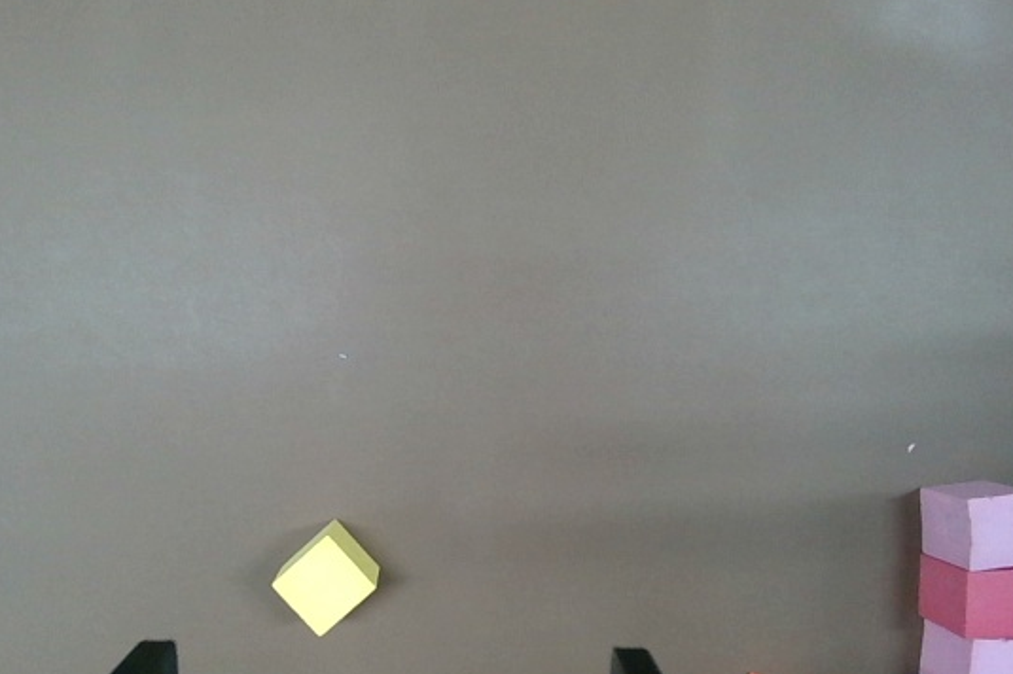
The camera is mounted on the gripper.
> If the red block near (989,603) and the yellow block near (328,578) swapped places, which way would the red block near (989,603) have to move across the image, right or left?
left
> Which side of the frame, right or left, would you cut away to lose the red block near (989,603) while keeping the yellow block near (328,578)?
right
